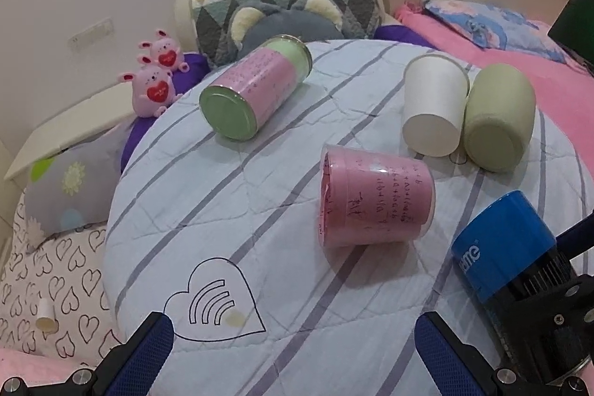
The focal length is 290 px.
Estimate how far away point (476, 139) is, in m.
0.207
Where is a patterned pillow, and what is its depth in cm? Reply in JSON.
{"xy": [213, 3], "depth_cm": 75.4}
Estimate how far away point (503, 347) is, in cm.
14.1
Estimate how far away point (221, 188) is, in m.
0.242
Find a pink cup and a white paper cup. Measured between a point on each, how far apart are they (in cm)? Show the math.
Pink cup: pixel (375, 198), depth ≈ 15.5 cm
White paper cup: pixel (436, 86), depth ≈ 21.1 cm
Offset in the image plane ≈ 13.4 cm
Depth offset = 21.1 − 15.5 = 5.6 cm
Total distance = √(offset in the image plane² + depth offset²) = √(13.4² + 5.6²) = 14.5 cm
